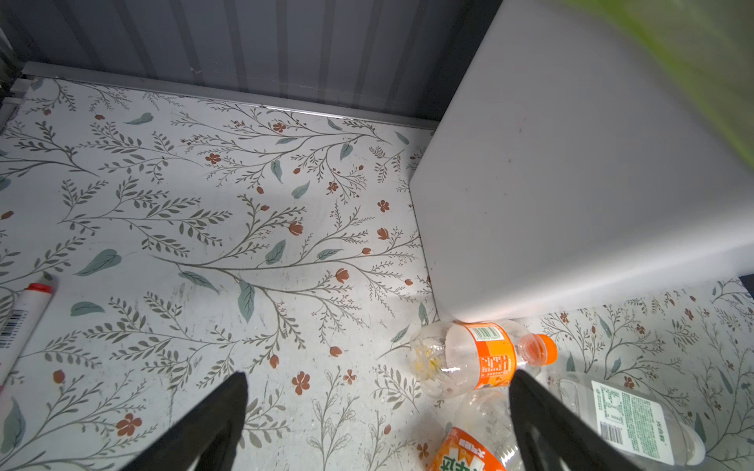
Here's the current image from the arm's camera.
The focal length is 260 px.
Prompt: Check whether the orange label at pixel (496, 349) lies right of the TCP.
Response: Yes

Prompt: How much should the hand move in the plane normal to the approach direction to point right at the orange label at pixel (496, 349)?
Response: You'd move 11.3 cm right and 11.1 cm down.

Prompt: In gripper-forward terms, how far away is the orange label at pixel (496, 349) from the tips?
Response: Around 11.4 cm forward.

